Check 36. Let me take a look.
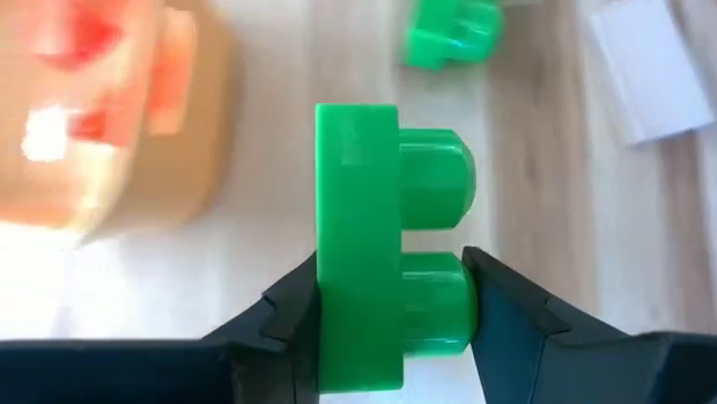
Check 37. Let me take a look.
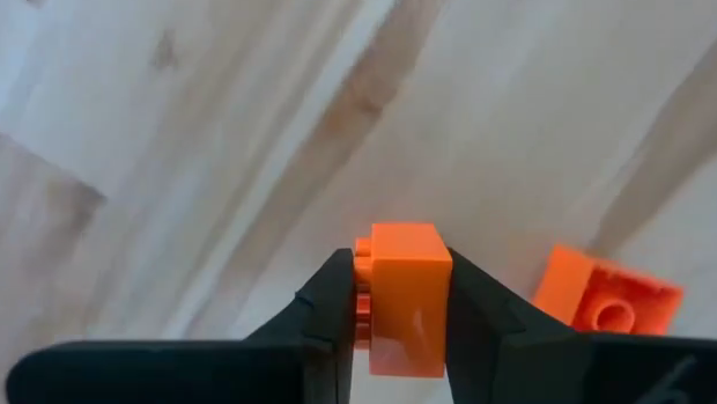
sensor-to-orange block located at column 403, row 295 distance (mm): 87
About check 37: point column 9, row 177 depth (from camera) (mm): 119
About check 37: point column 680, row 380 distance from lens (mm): 36
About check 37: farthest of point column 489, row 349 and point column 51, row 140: point column 51, row 140
